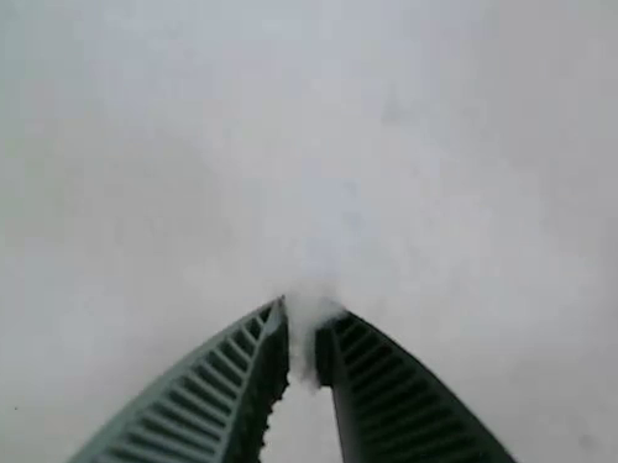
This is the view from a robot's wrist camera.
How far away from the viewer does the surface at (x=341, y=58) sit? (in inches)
Somewhere near 5.9 in.
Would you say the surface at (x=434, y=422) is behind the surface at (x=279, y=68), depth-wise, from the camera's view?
nope
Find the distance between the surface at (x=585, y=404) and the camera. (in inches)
The depth is 6.5 in.
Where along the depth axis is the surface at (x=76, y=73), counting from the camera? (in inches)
6.0 in or so.
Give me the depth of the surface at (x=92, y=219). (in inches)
Maybe 6.2 in.
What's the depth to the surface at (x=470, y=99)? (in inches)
It's about 5.9 in away.
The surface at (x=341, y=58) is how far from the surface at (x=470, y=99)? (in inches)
About 1.4 in.
